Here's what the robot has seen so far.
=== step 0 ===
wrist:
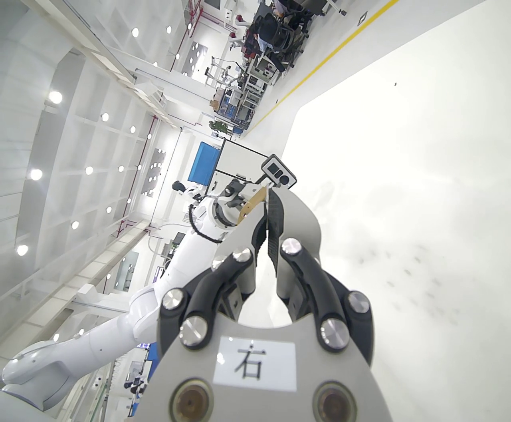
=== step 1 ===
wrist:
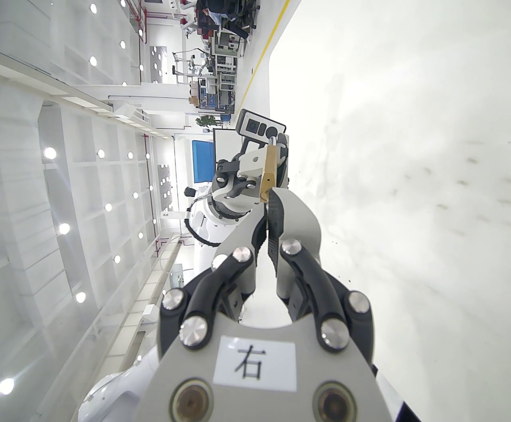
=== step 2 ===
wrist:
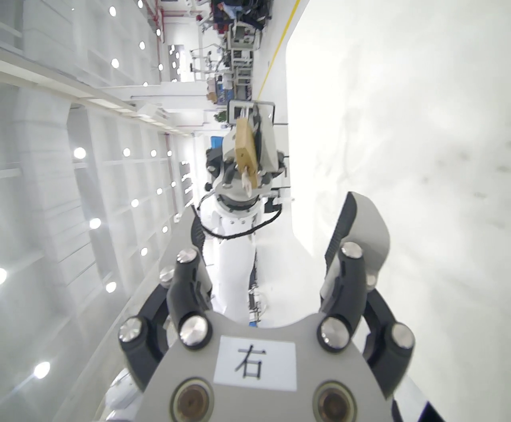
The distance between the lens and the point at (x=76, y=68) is 8.6 feet.
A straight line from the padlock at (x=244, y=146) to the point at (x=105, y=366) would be 15.1 feet long.
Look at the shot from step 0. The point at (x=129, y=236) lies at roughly 16.9 feet from the camera.
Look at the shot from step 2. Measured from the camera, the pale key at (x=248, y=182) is 0.5 feet away.
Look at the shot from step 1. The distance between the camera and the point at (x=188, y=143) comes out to 18.1 feet.
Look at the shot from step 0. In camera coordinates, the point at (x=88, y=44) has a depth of 7.9 feet.
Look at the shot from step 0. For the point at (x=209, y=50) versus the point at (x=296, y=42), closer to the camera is the point at (x=296, y=42).
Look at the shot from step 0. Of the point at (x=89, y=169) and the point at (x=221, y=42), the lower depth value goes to the point at (x=89, y=169).
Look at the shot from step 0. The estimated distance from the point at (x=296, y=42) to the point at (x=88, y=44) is 11.9 feet.
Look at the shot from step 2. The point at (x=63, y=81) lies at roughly 7.5 feet from the camera.
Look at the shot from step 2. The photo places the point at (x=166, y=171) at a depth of 18.2 feet.
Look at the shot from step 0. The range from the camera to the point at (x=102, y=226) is 14.9 feet.
